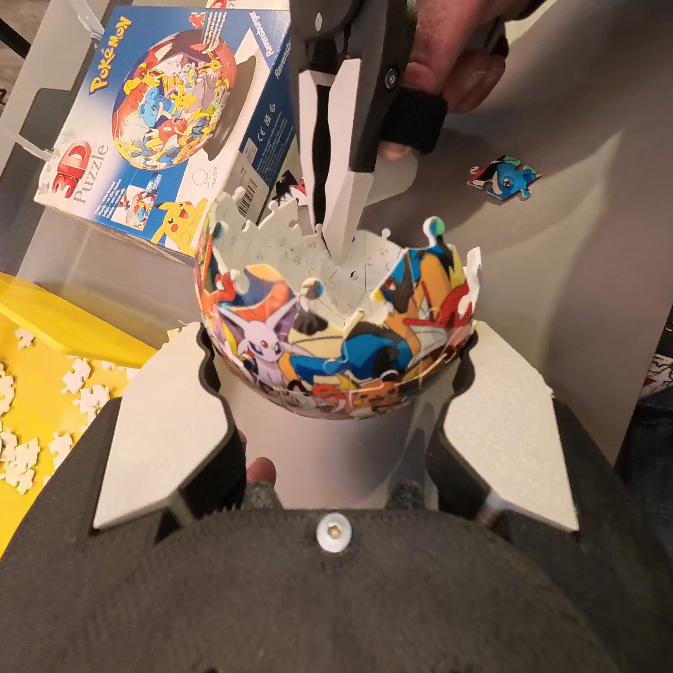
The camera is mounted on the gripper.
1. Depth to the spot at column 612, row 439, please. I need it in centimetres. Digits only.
15.5
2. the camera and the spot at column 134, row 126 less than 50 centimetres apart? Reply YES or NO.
YES
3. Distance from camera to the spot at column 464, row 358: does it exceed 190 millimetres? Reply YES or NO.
NO
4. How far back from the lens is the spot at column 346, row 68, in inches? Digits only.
4.9
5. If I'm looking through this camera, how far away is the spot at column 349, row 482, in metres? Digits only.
0.192
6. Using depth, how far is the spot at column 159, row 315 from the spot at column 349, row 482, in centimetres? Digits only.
22.1
